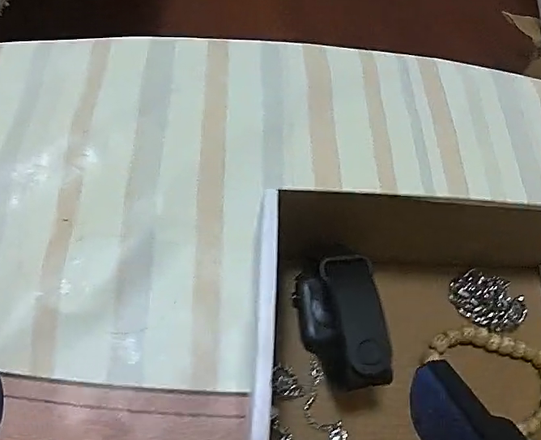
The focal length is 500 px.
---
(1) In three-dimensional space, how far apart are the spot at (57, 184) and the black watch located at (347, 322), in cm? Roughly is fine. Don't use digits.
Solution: seventeen centimetres
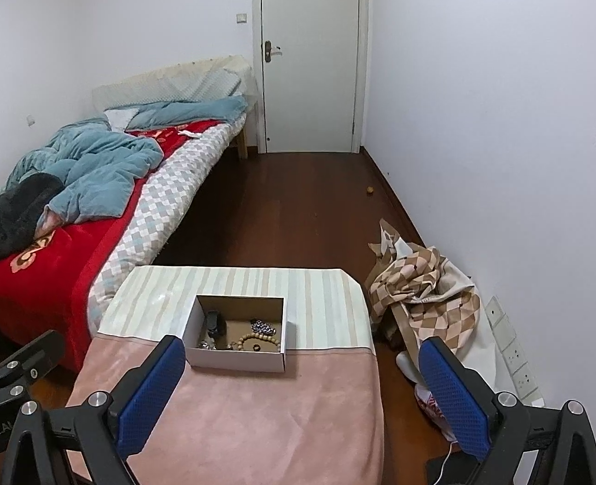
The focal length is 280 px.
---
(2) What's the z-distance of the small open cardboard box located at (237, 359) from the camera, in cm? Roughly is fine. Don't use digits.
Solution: forty-three centimetres
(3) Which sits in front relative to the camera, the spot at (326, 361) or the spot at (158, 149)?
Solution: the spot at (326, 361)
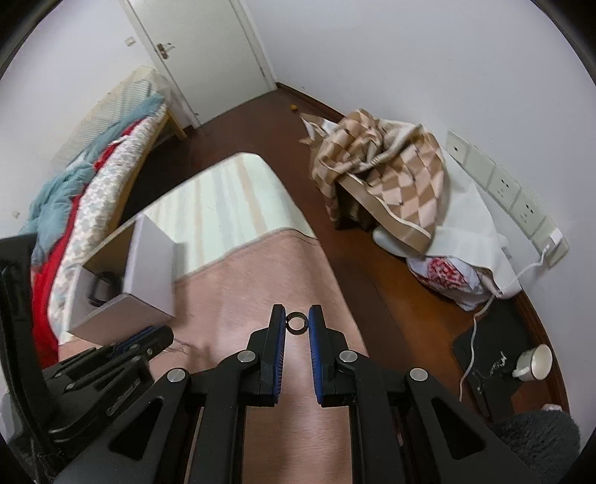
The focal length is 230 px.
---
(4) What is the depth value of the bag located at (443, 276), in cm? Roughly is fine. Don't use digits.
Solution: forty-one centimetres
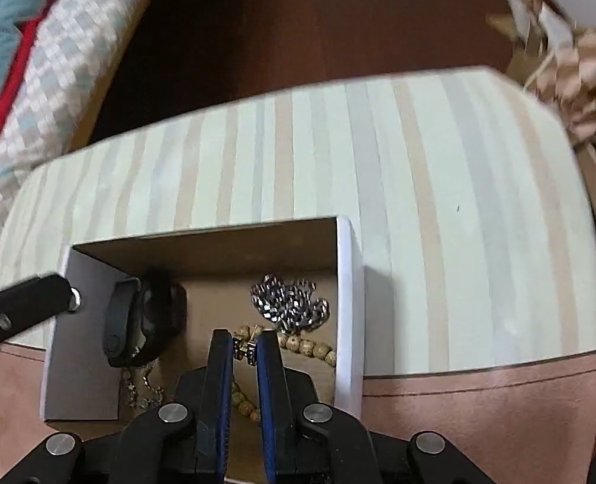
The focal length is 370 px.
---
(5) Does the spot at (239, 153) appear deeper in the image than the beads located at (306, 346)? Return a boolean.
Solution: true
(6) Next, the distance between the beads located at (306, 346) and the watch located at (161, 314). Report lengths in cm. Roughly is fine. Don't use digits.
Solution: nine centimetres
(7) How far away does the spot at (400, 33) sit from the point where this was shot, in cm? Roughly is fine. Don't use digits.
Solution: eighty-seven centimetres
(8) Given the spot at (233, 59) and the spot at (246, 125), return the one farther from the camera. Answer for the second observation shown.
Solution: the spot at (246, 125)
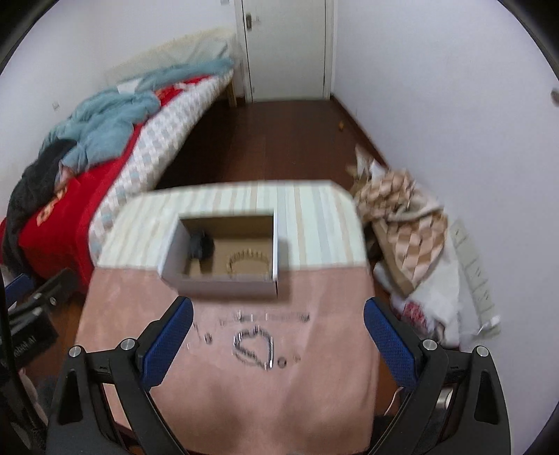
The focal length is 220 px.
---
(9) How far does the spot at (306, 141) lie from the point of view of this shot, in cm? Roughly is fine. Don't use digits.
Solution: one hundred forty-one centimetres
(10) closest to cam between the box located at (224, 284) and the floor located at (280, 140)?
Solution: the box
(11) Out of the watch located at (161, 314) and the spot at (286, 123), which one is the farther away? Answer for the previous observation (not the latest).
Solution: the spot at (286, 123)
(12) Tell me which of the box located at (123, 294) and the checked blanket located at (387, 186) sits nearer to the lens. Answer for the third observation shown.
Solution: the box
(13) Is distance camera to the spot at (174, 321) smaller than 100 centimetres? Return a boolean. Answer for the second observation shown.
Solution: true
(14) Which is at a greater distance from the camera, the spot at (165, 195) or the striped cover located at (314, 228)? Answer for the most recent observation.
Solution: the spot at (165, 195)
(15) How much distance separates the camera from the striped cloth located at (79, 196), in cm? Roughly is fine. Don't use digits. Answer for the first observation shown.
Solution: twenty-five centimetres
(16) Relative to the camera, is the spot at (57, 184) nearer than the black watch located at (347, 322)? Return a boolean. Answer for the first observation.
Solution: false
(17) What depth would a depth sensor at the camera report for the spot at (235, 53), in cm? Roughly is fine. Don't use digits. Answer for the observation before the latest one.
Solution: one hundred one centimetres
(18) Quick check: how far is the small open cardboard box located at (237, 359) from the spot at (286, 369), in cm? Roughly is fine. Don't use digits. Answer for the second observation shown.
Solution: nine centimetres
